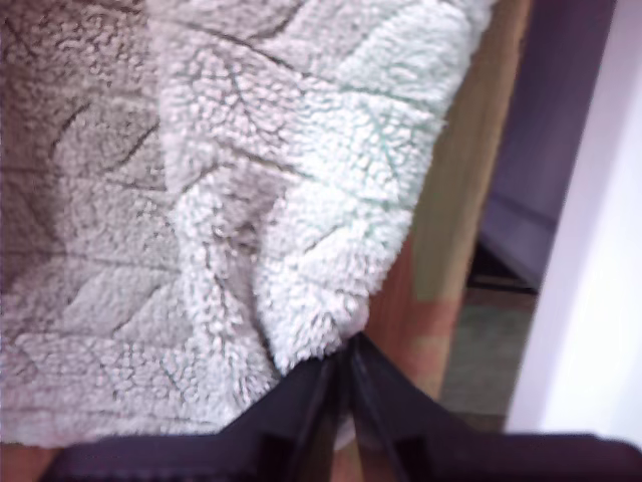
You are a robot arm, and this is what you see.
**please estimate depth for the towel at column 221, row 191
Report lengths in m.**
~0.104 meters

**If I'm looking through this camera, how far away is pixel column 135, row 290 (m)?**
~0.114 meters

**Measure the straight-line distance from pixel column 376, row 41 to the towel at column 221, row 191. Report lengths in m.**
~0.047 meters

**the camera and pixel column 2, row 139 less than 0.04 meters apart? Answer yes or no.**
no

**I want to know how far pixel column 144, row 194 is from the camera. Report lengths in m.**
~0.107 meters

